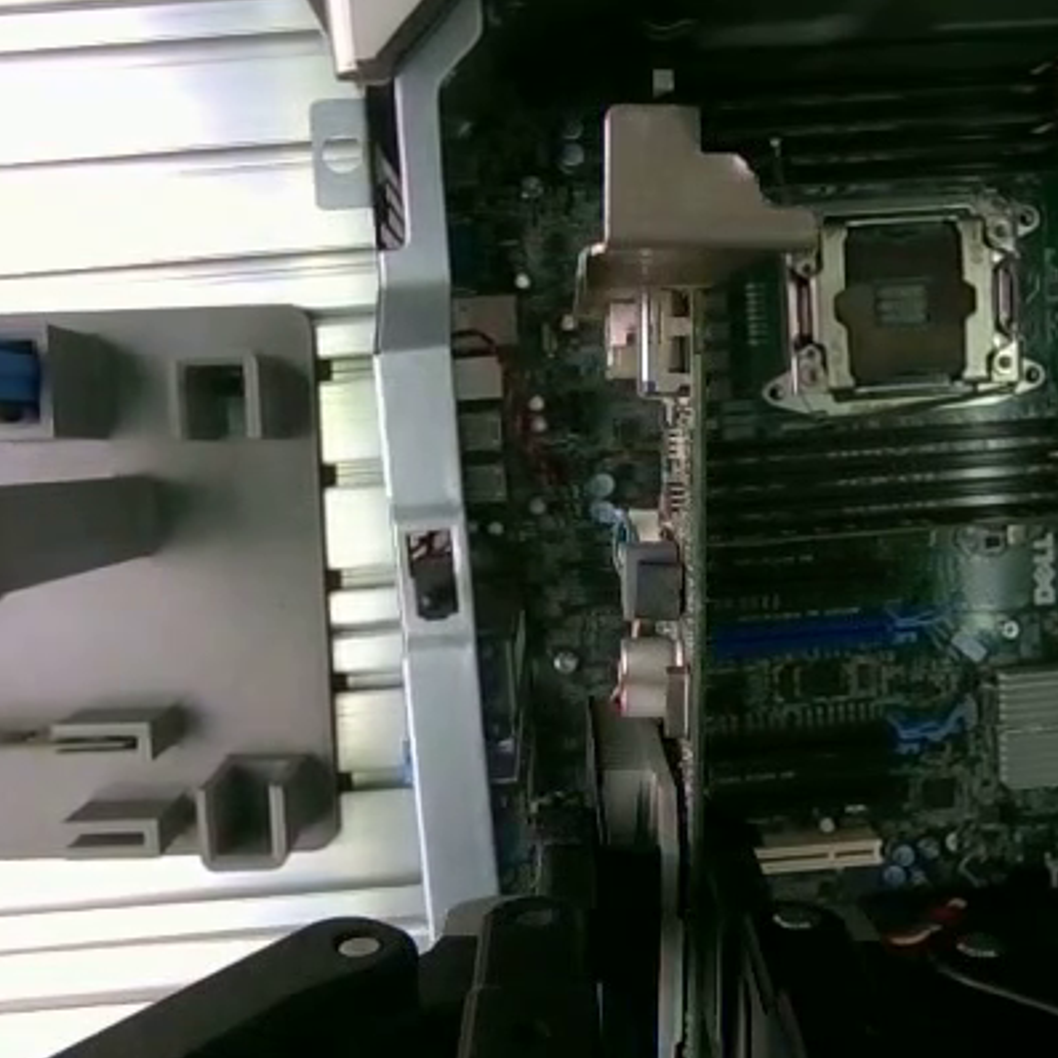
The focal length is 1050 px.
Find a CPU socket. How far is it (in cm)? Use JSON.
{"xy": [904, 299], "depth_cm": 37.3}
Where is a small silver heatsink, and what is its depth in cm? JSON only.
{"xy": [1054, 710], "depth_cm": 38.7}
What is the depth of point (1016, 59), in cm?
36.5
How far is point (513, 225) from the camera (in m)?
0.370
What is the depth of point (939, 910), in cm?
34.8
